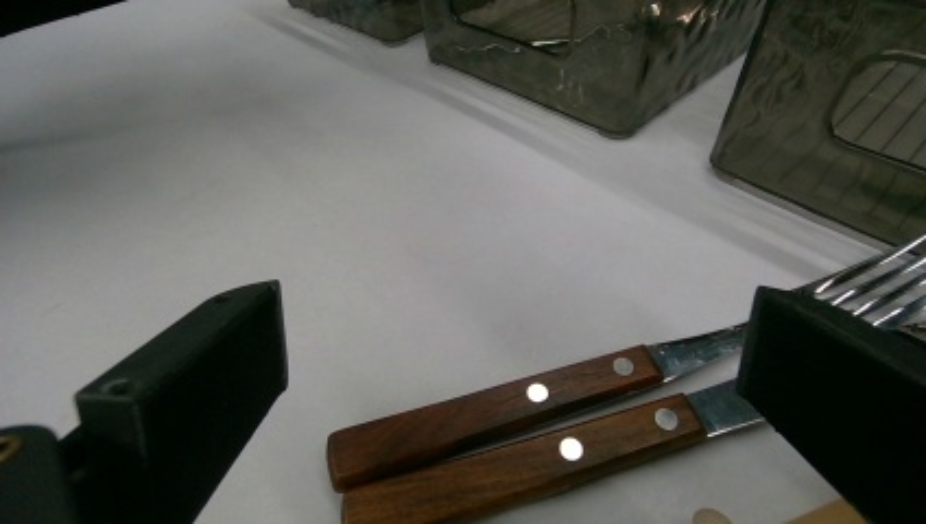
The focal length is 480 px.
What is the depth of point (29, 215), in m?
0.236
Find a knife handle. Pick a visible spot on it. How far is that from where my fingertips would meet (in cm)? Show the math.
Where the fingertips would meet: at (499, 289), depth ≈ 11.2 cm
Knife handle: at (381, 448), depth ≈ 12.7 cm
Forward = object depth − fingertip depth = 12.7 − 11.2 = 1.5 cm
Right of the fingertips ≈ -3.1 cm
Down from the fingertips ≈ 4.4 cm
Distance = √(forward² + right² + down²) = √(1.5² + (-3.1)² + 4.4²) = 5.6 cm
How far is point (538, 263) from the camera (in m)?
0.180
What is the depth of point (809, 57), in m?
0.155
